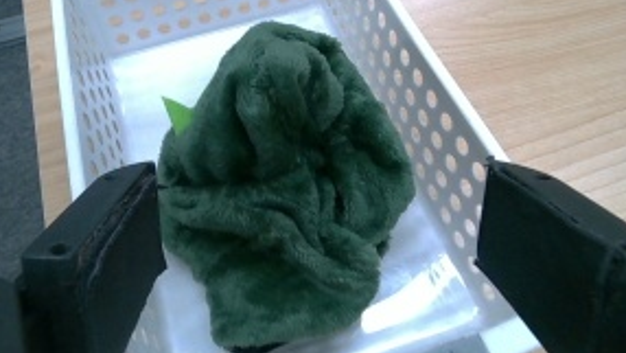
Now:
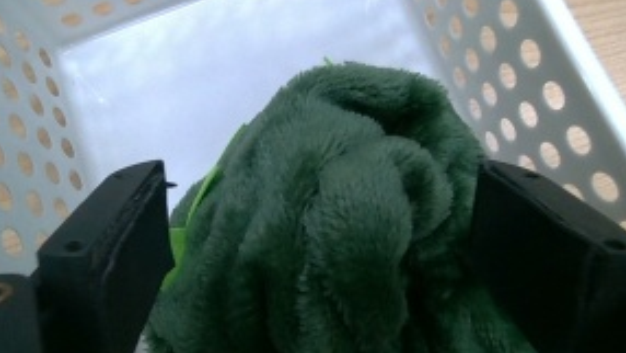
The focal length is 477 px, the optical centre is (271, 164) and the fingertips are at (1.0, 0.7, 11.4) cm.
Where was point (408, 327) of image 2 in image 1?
[320, 170]
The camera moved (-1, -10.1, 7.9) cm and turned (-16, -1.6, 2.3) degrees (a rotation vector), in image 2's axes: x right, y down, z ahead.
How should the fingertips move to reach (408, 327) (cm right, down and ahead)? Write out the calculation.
In image 1: (320, 170)
Lens distortion: small
Corrected for the turn = (320, 170) rotated by (16, 1.6, -2.3) degrees = (333, 31)
Parallax in y = 31 - 327 = -296 px
Pixels from centre = 31 - 164 = -133 px
Depth = (focal length × move down - pixels from centre × move ahead) / parallax = (477 × (-10.1) - (-133) × 7.9) / (-296) = (-4817.7 - (-1050.7)) / (-296) = -3767 / (-296) = 12.7 cm
Right of the camera = (x - centre x) × depth / focal length = (408 - 271) × 12.7 / 477 = 3.6 cm
Down from the camera = (y - centre y) × depth / focal length = (327 - 164) × 12.7 / 477 = 4.3 cm
Offset = (right, down, depth) - fingertips = (3.6, 4.3, 12.7) - (1.0, 0.7, 11.4) = (2.6, 3.6, 1.3) cm
Between the fingers? no
